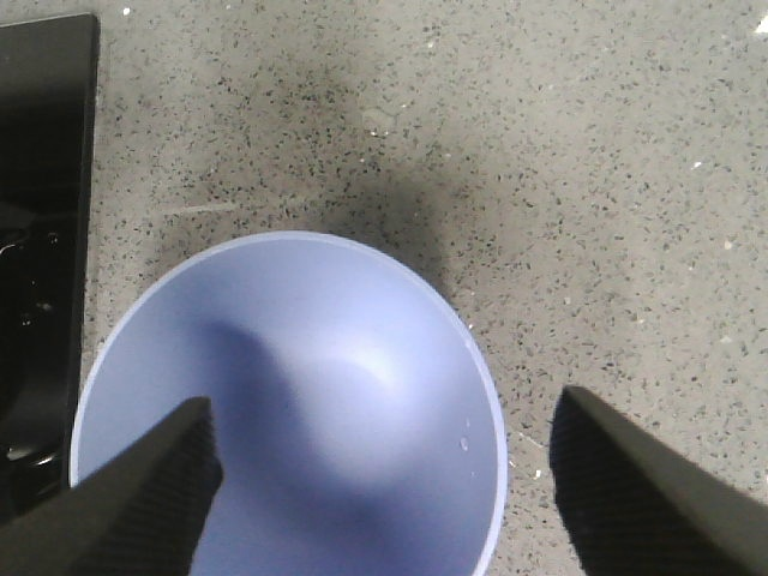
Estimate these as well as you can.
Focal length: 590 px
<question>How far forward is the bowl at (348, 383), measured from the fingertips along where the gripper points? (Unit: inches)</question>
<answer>5.0 inches</answer>
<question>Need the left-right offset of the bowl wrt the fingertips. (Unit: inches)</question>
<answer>left 0.6 inches</answer>
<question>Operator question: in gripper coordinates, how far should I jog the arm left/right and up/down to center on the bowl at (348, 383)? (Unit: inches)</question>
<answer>left 0.6 inches and down 2.5 inches</answer>
